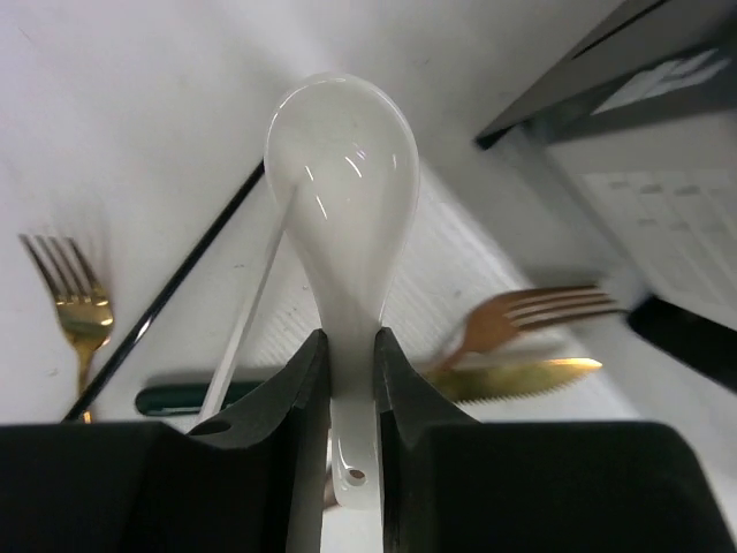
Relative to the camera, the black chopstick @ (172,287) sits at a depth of 192 mm.
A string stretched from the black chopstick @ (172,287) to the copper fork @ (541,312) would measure 154 mm.
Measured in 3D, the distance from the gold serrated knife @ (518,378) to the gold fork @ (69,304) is 193 mm.
